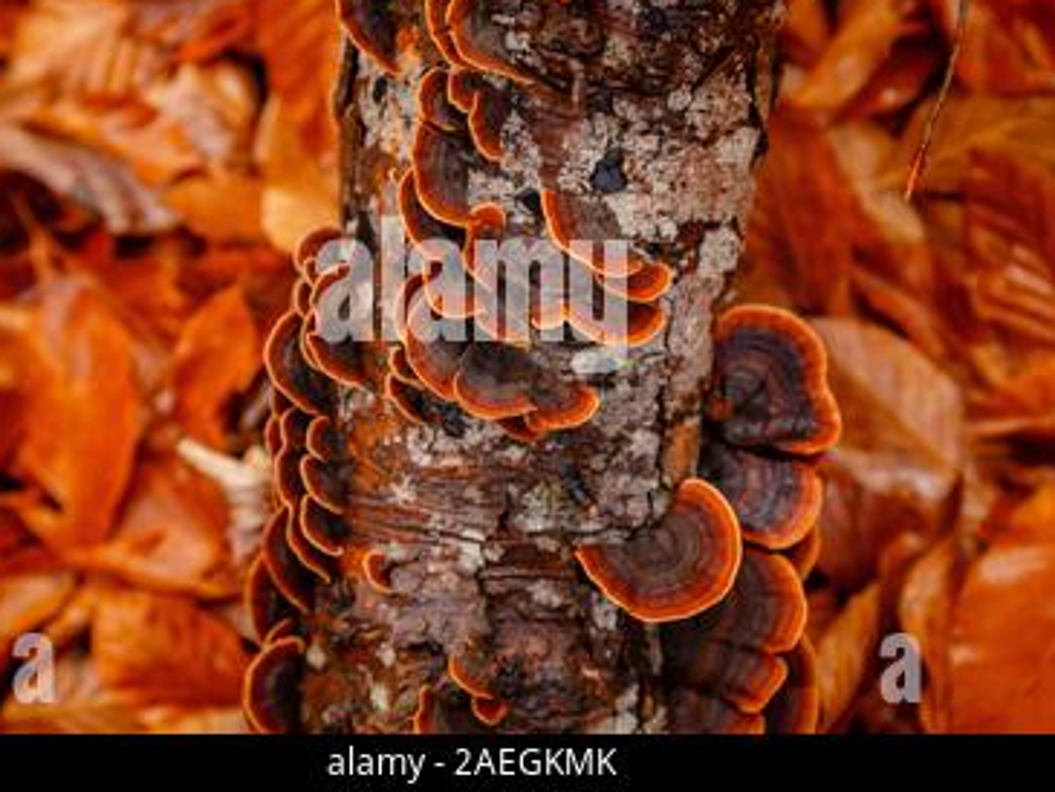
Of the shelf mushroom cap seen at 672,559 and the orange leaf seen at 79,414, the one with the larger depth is the orange leaf.
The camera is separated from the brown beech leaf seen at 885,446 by 19.2 in.
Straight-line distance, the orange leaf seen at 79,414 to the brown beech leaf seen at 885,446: 8.2 in.
